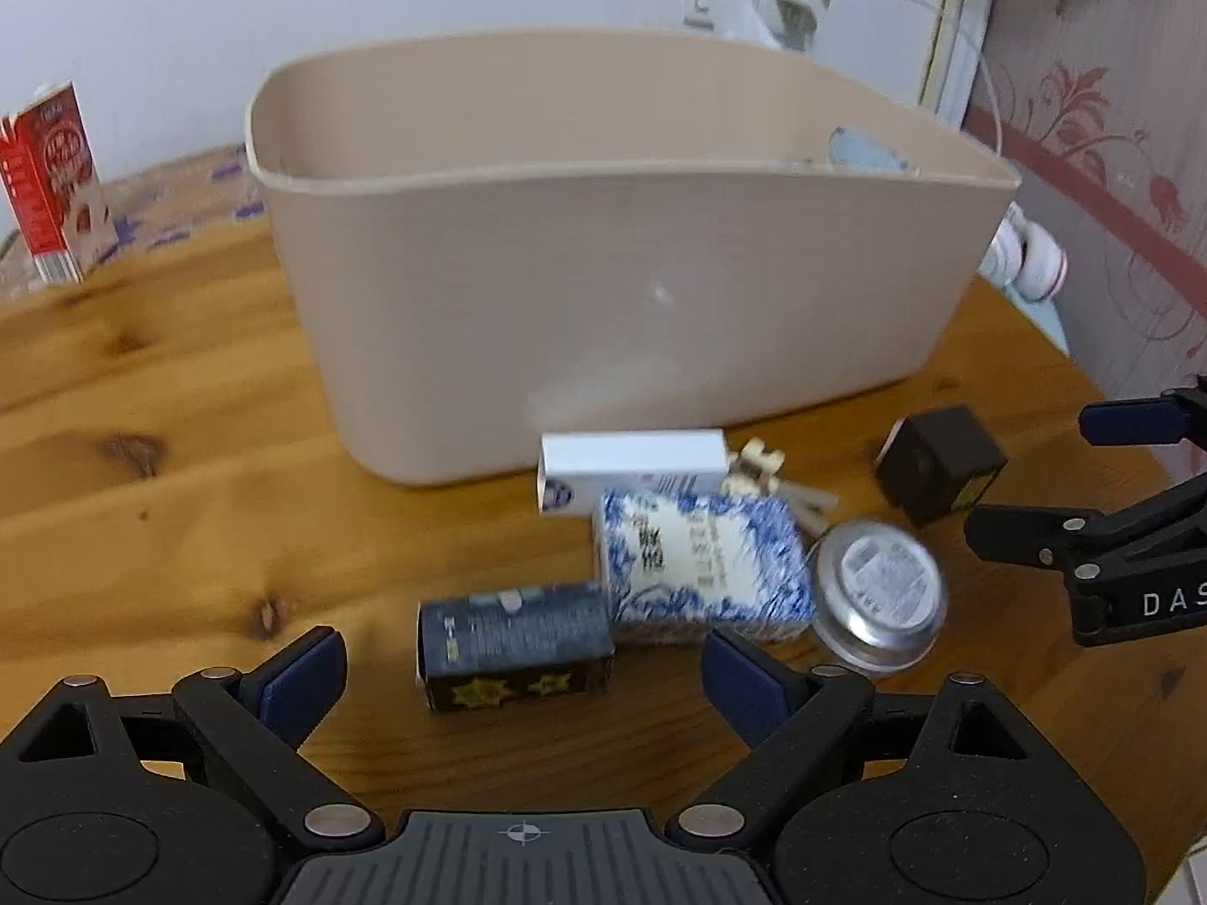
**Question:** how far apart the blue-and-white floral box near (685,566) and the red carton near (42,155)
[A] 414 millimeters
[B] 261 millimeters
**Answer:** A

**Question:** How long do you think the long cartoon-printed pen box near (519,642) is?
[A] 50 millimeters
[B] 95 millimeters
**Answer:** A

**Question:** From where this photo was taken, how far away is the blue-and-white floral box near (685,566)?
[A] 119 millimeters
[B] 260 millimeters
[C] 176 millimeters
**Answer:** C

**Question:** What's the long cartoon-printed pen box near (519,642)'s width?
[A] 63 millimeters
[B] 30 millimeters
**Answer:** B

